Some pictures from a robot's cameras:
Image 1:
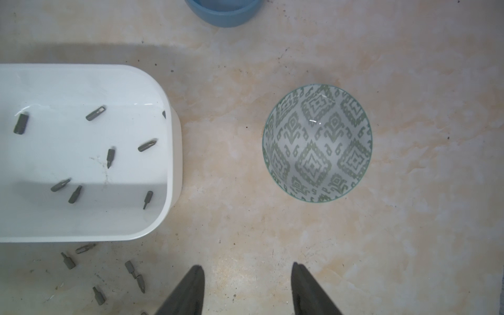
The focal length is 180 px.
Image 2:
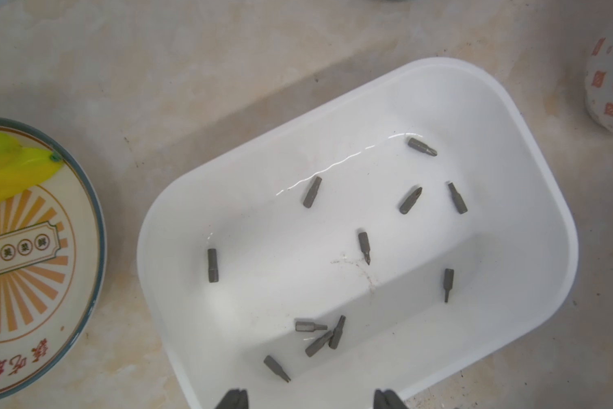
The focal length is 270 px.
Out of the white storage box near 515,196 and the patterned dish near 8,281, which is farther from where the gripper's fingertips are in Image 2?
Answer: The patterned dish.
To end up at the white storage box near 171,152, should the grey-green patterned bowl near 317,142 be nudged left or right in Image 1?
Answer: Left.
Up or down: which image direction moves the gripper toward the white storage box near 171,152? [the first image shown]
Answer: Up.
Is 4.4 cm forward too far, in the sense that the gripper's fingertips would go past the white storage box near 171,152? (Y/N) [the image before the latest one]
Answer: N.
